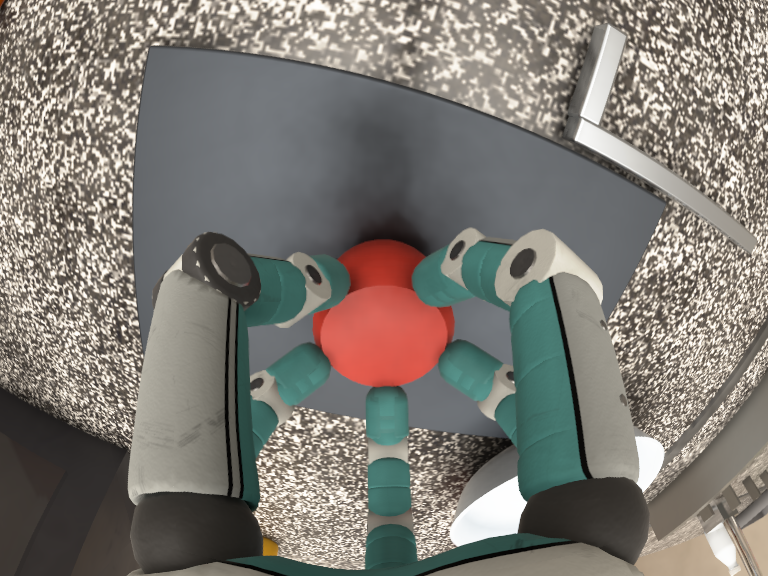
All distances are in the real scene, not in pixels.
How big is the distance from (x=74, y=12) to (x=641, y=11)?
289 millimetres

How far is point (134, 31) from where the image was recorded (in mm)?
116

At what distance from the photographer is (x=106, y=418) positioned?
243 millimetres

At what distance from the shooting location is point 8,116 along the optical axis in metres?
0.123

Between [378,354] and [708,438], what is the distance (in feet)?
1.471

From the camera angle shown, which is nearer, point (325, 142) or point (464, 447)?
point (325, 142)

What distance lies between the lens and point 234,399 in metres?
0.050

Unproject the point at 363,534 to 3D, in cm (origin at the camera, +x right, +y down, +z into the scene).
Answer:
(-2.2, 26.0, 32.8)

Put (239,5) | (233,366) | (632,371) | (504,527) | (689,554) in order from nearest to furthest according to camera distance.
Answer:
1. (233,366)
2. (239,5)
3. (632,371)
4. (504,527)
5. (689,554)

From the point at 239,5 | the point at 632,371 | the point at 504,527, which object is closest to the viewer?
the point at 239,5

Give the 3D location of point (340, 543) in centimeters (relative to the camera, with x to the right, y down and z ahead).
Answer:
(-4.9, 28.6, 34.2)

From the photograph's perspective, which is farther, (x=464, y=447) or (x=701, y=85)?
(x=464, y=447)

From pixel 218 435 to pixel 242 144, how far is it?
0.127m

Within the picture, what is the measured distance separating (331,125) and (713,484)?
1.749 ft

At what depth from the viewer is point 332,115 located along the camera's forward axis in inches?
5.22

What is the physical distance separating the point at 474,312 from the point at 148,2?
22.3cm

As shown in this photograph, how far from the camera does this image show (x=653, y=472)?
0.717 feet

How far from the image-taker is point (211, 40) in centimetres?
12.4

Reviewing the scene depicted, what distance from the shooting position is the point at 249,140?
13.6 cm

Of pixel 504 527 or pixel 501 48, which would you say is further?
pixel 504 527

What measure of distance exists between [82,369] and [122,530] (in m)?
0.174

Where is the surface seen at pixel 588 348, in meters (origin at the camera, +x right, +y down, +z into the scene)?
(0.031, 0.009, 0.050)

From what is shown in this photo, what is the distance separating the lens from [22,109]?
0.123 metres
